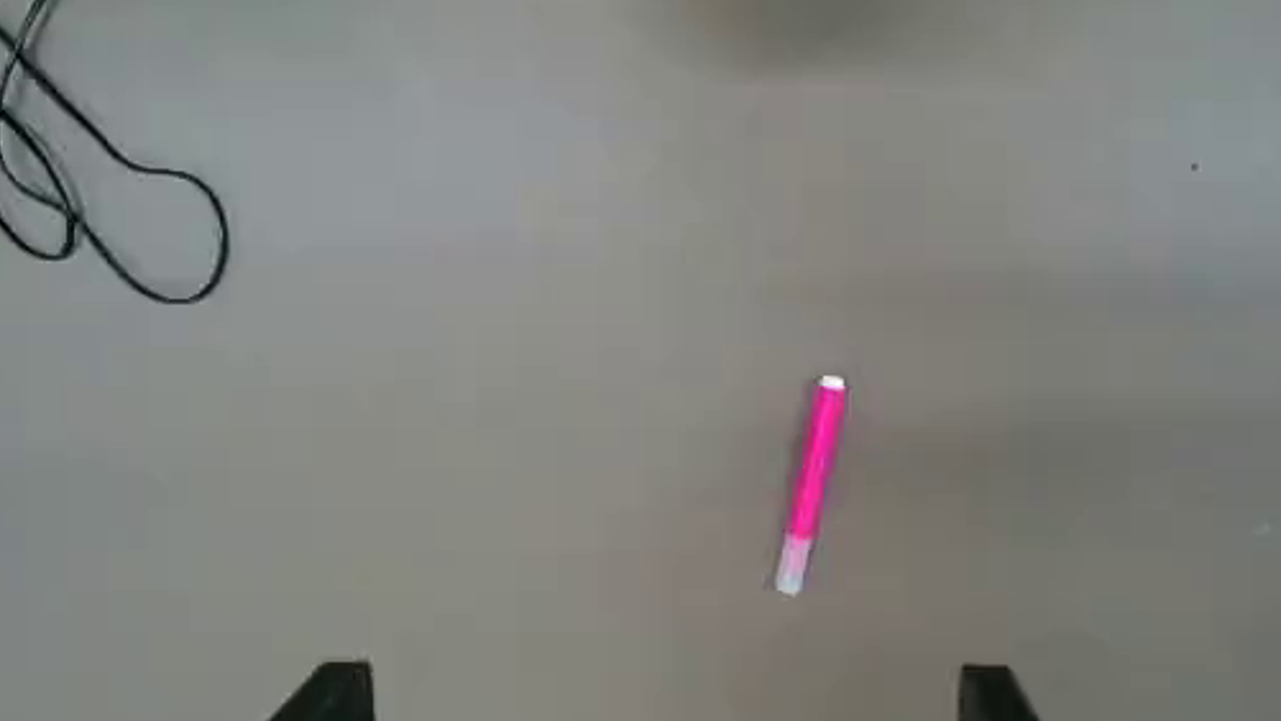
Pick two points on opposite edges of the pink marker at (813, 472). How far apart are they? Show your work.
Real size ~ 13.4 cm
Edge pixels: (788, 595), (834, 377)
Size in pixels = sqrt((834 - 788)**2 + (595 - 377)**2) = 223 px
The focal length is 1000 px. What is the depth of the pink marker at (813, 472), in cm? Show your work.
Distance from the camera = focal length * real size / size in pixels = 1000 * 13.4 / 223 = 60.1 cm
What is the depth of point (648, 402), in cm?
58.6
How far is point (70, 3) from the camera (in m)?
0.55
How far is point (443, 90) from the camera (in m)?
0.56
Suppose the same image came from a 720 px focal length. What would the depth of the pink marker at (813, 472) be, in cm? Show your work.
Distance from the camera = focal length * real size / size in pixels = 720 * 13.4 / 223 = 43.3 cm
